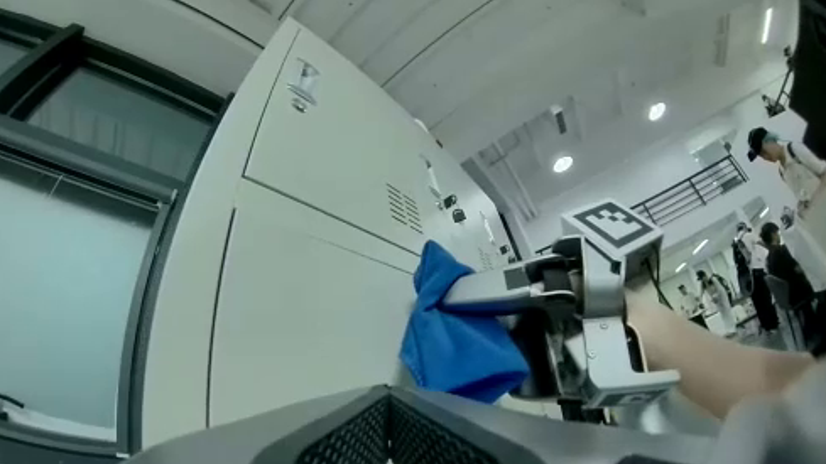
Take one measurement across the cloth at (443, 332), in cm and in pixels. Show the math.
Real span ≈ 7.5 cm
Opposite edges: (400, 359), (478, 312)
Apparent span = √((478 - 400)² + (359 - 312)²) = 91 px
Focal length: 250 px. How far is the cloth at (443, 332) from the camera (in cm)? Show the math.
Depth = focal length × real span / apparent span = 250 × 7.5 / 91 = 20.6 cm
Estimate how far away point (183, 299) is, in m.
0.112
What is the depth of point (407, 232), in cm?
32.5
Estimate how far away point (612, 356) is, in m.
0.123
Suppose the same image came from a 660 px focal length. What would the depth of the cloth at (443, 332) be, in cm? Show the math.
Depth = focal length × real span / apparent span = 660 × 7.5 / 91 = 54.4 cm
